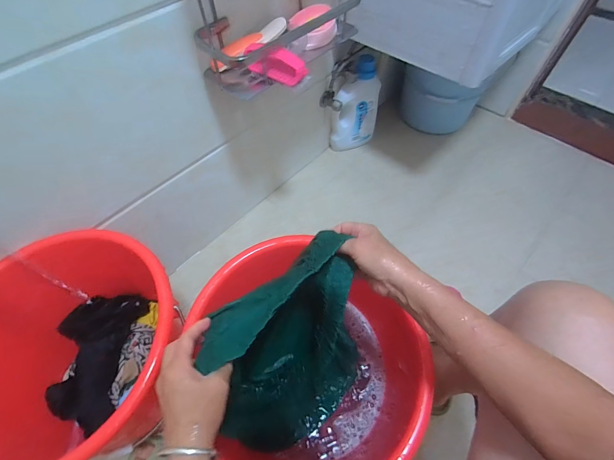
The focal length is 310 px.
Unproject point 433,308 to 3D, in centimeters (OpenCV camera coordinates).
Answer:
(13.0, 8.0, 31.7)

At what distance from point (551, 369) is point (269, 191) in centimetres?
83.3

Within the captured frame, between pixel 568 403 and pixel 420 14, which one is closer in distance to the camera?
pixel 568 403

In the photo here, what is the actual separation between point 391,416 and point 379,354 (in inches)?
3.93

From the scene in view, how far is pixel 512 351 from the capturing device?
11.05 inches

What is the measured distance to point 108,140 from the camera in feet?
1.721

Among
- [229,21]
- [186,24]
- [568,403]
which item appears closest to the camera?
[568,403]

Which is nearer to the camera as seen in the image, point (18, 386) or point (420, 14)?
point (18, 386)

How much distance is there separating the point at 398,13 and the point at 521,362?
0.692 m

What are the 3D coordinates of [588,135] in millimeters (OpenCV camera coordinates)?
(1089, -365, 1199)

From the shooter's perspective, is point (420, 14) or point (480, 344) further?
point (420, 14)

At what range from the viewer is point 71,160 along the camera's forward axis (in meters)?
0.510

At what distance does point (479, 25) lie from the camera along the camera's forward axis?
57.3cm

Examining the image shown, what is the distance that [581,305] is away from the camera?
32.3 centimetres

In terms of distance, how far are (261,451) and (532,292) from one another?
0.450m

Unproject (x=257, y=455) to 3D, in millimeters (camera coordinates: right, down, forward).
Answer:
(-78, 350, 481)

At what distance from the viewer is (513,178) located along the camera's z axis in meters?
1.147

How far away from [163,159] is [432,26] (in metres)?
0.608

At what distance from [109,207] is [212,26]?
39.7cm

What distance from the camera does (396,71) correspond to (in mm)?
1161

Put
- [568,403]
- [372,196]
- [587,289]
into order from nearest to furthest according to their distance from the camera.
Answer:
[568,403]
[587,289]
[372,196]

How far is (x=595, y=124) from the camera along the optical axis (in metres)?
1.182

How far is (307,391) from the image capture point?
54.2 centimetres
